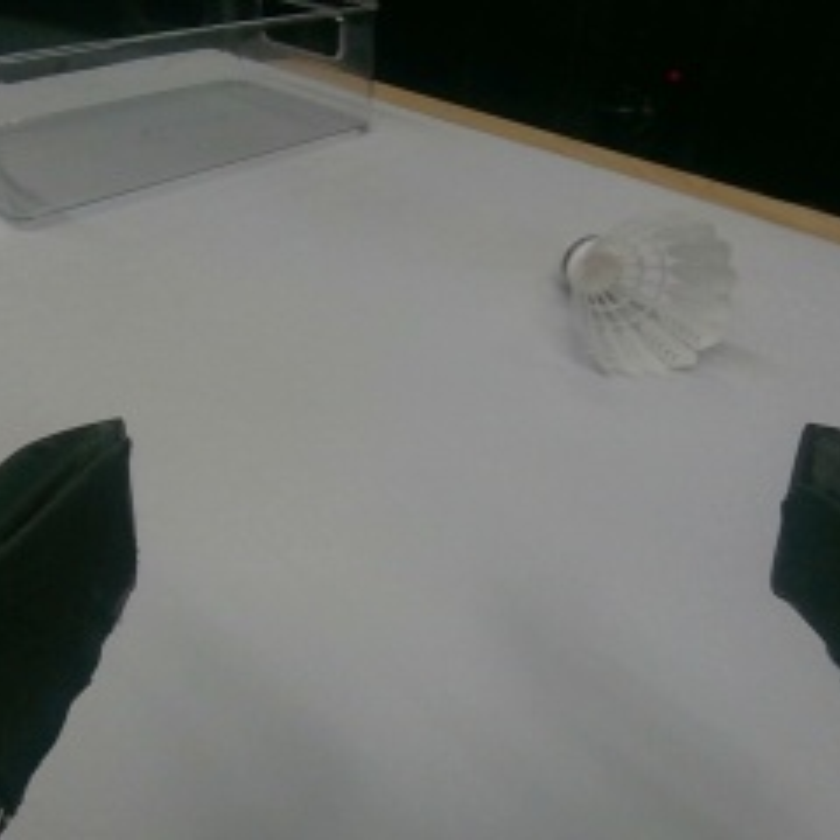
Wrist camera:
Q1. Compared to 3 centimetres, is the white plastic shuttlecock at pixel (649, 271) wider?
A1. yes

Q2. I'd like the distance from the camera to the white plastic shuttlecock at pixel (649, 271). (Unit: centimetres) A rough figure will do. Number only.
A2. 31

